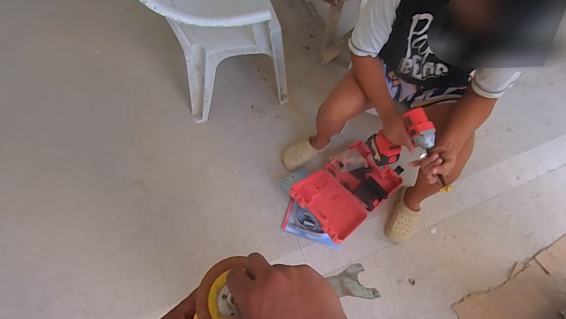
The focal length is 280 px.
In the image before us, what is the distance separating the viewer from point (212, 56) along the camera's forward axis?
1.192 metres

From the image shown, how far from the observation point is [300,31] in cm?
172.8

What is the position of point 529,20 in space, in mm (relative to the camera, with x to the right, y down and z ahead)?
(743, -418, 833)

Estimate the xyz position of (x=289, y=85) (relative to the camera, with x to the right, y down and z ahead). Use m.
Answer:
(0.037, -0.430, 1.609)

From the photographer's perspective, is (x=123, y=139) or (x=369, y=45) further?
(x=123, y=139)

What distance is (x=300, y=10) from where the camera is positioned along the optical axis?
1.792 metres

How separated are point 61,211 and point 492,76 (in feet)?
5.770

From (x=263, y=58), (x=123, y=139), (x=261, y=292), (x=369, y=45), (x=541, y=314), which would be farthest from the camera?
(x=263, y=58)

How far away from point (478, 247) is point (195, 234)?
1305 millimetres

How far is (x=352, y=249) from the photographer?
4.127 ft

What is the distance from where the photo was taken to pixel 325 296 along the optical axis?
0.872 ft

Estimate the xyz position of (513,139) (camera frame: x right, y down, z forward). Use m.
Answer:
(1.244, -0.108, 1.486)

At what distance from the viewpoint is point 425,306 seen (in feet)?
3.846

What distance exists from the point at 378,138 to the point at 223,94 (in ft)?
2.909

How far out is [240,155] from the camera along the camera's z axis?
1425 millimetres

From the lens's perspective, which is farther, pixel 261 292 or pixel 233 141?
pixel 233 141

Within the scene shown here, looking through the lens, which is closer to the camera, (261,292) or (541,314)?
(261,292)

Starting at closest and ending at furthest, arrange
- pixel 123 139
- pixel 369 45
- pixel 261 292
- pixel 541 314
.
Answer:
pixel 261 292, pixel 369 45, pixel 541 314, pixel 123 139

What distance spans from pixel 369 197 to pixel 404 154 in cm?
31.4

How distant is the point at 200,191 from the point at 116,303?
0.560 meters

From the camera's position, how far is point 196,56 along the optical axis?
1236 mm

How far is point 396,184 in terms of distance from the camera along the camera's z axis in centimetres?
135.1

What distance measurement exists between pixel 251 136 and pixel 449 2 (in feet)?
3.306
